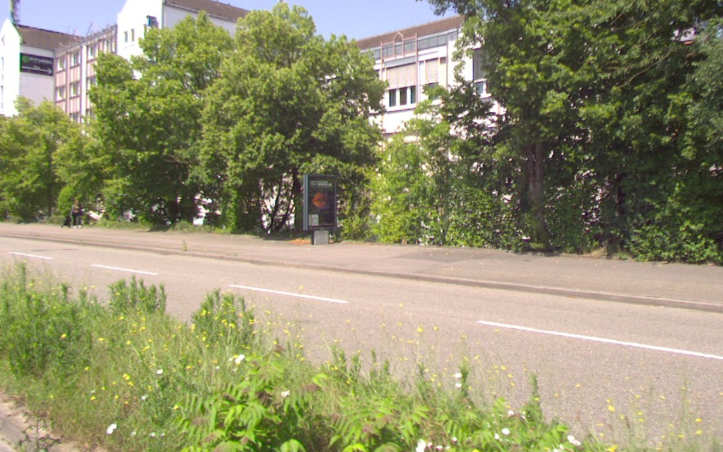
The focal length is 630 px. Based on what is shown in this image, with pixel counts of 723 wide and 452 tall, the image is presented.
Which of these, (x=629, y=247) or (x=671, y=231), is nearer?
(x=671, y=231)

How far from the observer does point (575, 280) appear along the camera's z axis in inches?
485

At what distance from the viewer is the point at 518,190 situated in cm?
1733

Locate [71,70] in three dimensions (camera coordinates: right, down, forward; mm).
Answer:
(-27929, -14704, 62699)

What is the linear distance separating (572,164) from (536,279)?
485 centimetres

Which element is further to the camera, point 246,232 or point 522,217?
point 246,232

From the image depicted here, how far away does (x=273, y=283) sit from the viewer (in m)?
13.0

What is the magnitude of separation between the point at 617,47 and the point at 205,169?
722 inches

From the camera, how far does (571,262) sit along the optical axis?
603 inches

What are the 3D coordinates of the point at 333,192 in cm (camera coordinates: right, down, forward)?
(-94, -115, 2227)

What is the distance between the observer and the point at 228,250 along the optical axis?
21.3 m

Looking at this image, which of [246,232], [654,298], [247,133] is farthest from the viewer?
[246,232]

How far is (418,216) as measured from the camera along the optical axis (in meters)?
20.2

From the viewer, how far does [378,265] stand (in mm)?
15805

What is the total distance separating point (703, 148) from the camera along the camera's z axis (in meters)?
13.3

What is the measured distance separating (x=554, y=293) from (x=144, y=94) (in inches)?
939

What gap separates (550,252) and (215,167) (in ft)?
47.8

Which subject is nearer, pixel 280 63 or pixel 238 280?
pixel 238 280

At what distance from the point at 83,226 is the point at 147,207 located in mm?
8233

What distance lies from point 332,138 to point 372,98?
308 cm

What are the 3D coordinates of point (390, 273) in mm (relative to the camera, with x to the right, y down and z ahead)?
(662, 1032, 14146)

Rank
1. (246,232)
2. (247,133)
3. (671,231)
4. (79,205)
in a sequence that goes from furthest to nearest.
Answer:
(79,205) → (246,232) → (247,133) → (671,231)

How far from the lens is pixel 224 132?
26.1m
